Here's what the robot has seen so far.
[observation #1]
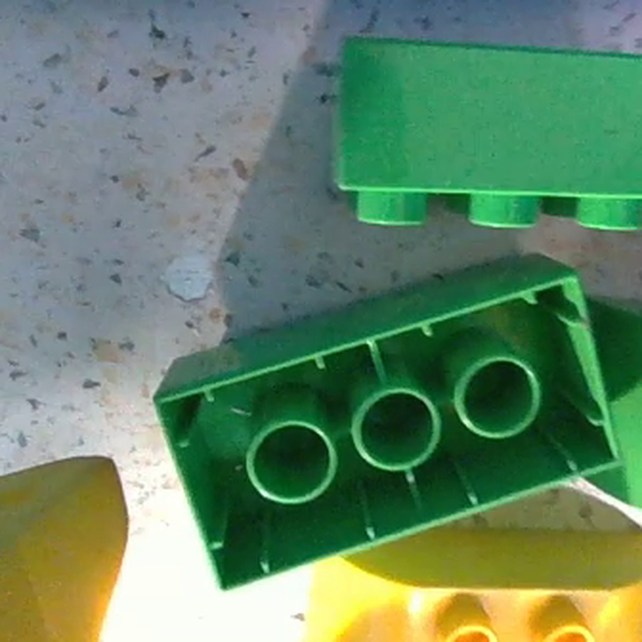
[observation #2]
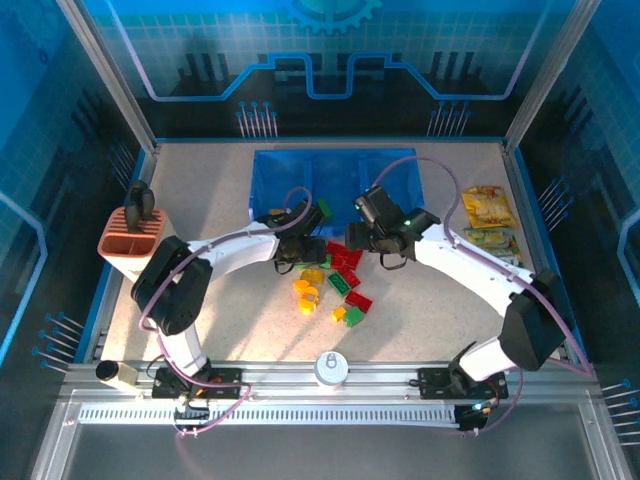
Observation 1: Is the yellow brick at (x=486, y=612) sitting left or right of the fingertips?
Right.
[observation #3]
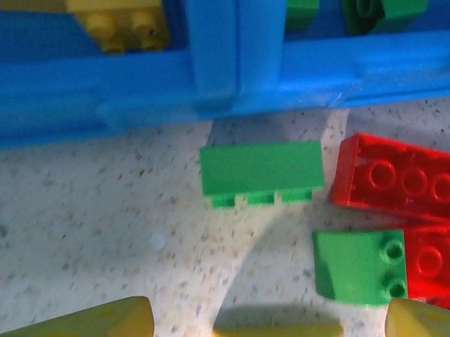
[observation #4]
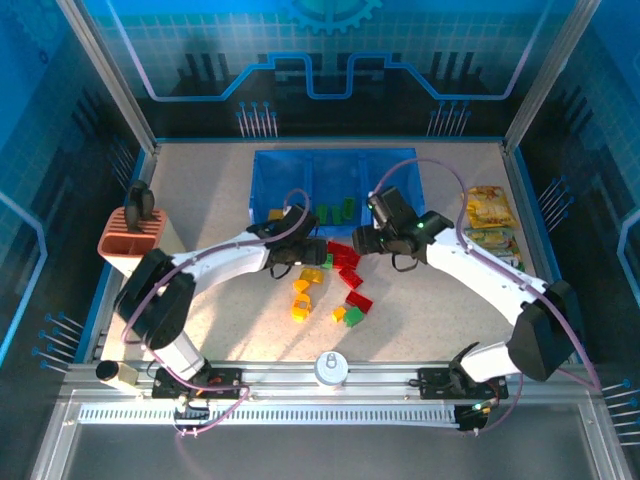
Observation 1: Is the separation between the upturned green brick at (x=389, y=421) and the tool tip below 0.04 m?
Yes.
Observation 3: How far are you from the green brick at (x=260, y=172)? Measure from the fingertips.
Approximately 0.053 m.
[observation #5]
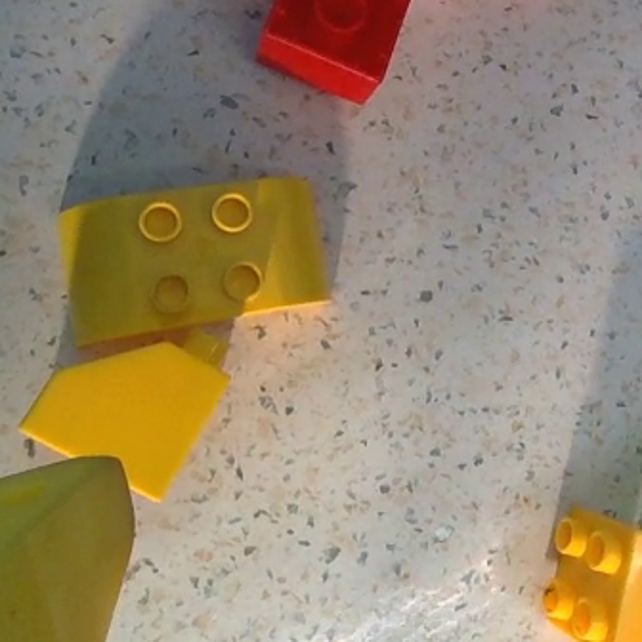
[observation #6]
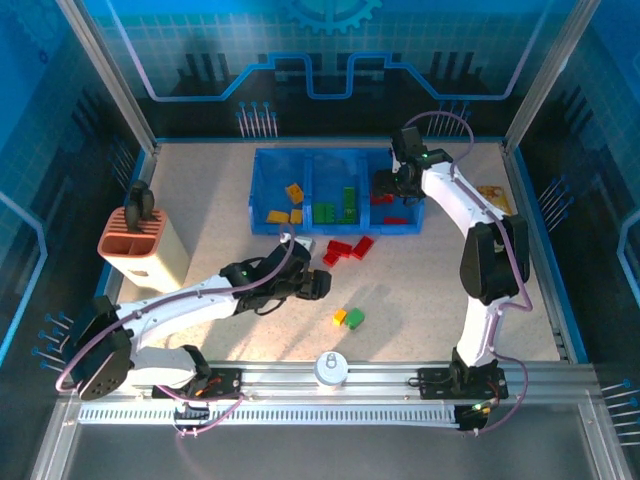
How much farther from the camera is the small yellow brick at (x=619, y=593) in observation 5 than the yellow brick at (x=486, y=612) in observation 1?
0.059 m.
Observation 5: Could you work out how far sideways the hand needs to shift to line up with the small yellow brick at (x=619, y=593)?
0.051 m right.
